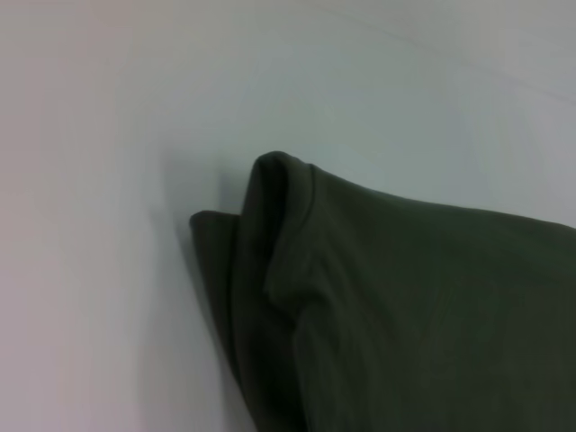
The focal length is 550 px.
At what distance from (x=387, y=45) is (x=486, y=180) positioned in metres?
0.121

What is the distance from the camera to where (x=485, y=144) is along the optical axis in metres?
0.406

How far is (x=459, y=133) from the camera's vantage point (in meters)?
0.394

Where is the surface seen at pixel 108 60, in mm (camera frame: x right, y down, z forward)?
(-79, -72, 251)

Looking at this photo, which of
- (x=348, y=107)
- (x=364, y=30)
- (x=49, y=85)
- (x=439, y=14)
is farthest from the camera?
(x=439, y=14)

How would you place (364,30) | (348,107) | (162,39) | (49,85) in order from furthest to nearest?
1. (364,30)
2. (348,107)
3. (162,39)
4. (49,85)

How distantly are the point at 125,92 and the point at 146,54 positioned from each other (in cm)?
3.0

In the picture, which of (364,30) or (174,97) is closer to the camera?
(174,97)

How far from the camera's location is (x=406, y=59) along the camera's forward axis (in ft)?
1.335

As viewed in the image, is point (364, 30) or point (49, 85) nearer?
point (49, 85)

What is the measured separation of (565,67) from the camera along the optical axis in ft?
1.942

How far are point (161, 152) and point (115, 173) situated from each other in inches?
0.99

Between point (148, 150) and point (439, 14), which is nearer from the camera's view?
point (148, 150)

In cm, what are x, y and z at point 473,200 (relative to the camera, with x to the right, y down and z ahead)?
(12.4, -1.3, 35.7)

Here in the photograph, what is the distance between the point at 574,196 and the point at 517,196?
7.8 centimetres

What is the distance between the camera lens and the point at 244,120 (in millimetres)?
280

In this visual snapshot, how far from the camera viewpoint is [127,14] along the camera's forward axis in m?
0.271

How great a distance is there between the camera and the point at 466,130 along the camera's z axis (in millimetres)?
402

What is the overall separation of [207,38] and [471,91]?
0.237m

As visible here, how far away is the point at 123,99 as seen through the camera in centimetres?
24.5

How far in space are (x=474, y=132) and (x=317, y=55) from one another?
14.0 centimetres

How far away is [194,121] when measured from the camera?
0.260 meters

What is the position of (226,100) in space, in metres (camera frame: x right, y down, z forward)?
(-0.029, -0.061, 0.280)
